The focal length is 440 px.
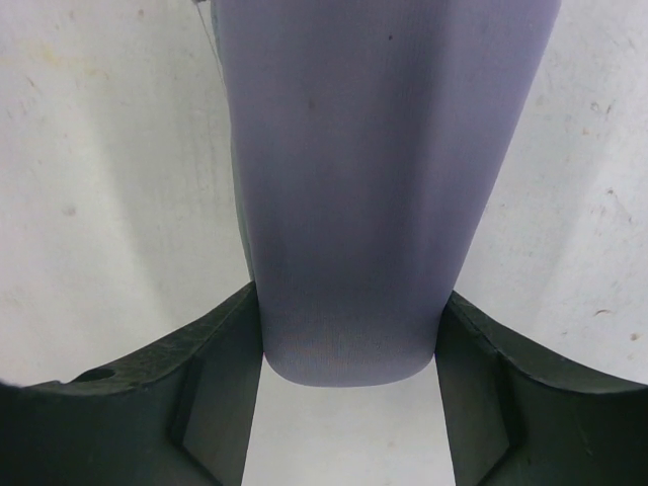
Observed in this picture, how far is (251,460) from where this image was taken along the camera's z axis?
26.1cm

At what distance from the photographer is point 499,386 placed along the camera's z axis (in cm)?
7.8

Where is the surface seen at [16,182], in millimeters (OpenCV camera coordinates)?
(-104, -20, 156)

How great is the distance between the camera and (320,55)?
0.265 feet

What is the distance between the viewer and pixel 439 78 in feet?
0.273

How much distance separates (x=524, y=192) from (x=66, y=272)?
0.178m

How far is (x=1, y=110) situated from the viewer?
141 millimetres

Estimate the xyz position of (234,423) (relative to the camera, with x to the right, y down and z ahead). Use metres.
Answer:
(-0.022, 0.044, 0.110)

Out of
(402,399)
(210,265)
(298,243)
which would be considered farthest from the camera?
(402,399)

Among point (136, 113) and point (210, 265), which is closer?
point (136, 113)

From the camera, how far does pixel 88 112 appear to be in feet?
0.463

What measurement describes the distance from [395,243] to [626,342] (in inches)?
6.74

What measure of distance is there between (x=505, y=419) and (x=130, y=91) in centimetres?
13.4

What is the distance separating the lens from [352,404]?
0.229 m

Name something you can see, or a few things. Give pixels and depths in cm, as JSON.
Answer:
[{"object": "case", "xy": [377, 182], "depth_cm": 9.5}]

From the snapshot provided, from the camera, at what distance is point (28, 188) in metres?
0.157

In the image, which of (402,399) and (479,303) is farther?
(402,399)

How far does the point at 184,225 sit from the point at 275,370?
0.214 feet
